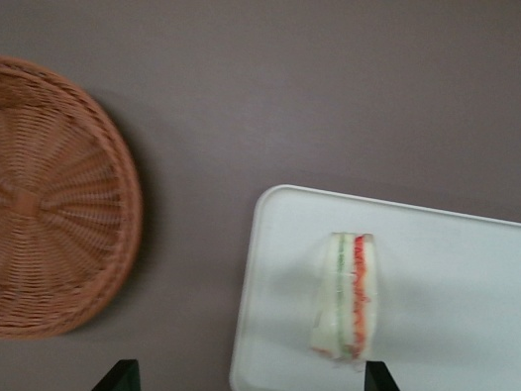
The fingertips would come level with the tray at [478, 326] after a forward move of 0.271 m.
To bring the tool in line with the tray at [478, 326], nudge it right.
